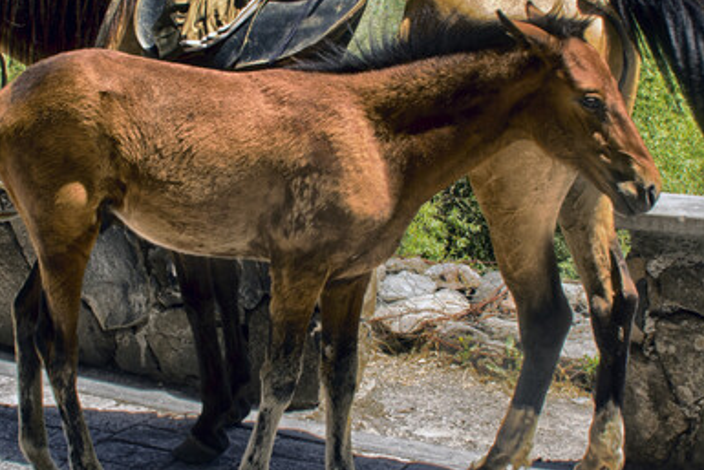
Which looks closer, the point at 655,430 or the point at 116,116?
the point at 116,116

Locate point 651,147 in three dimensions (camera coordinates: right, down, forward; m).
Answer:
(2.92, -0.86, 12.38)

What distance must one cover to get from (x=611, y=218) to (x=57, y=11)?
9.09 feet

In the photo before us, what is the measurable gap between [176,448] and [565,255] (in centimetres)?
512

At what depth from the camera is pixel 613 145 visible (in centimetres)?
424

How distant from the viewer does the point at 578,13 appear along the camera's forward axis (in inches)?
191

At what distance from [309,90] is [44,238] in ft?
3.74

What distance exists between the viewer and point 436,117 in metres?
4.53

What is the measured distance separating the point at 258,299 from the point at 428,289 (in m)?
1.65

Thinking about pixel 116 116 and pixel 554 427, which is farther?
pixel 554 427

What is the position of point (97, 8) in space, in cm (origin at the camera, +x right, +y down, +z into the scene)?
(-123, -109, 593)

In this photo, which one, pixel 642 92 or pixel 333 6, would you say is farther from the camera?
pixel 642 92

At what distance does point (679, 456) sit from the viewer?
557 centimetres

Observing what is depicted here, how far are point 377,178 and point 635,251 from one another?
156 cm

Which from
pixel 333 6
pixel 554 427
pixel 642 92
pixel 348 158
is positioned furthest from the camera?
pixel 642 92

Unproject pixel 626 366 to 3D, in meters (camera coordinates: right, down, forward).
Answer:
(1.14, 0.54, 5.30)

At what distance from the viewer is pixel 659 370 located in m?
5.51

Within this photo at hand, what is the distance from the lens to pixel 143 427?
6075 millimetres

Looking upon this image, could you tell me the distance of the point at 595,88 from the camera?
4271 millimetres

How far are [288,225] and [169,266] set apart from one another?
2.14 metres

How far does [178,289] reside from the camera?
6500mm

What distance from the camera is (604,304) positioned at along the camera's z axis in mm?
5285

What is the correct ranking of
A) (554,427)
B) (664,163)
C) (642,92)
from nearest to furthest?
(554,427), (664,163), (642,92)
